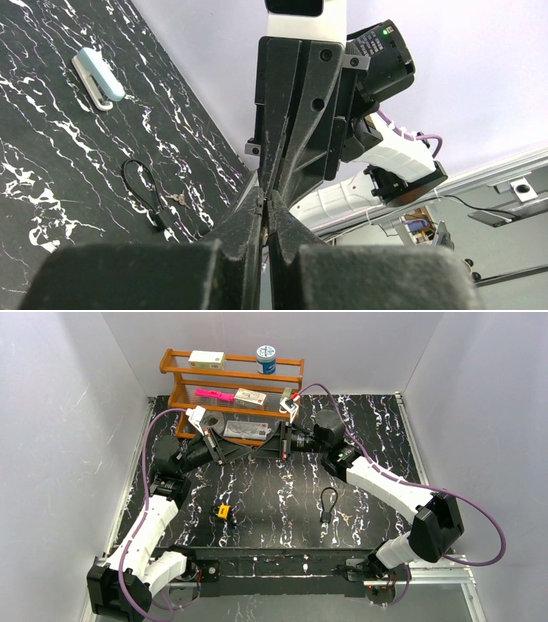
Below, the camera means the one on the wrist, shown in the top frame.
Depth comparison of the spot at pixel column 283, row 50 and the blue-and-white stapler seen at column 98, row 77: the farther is the blue-and-white stapler seen at column 98, row 77.
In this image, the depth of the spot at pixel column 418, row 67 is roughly 68 centimeters.
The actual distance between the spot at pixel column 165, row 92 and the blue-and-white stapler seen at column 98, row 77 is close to 21 centimeters.
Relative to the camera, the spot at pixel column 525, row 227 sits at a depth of 229 centimeters.
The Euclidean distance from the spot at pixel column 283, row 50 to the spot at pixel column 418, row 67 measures 63 centimeters.
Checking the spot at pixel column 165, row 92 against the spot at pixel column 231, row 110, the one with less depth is the spot at pixel column 165, row 92.
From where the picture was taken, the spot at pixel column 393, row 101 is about 72 centimeters away.
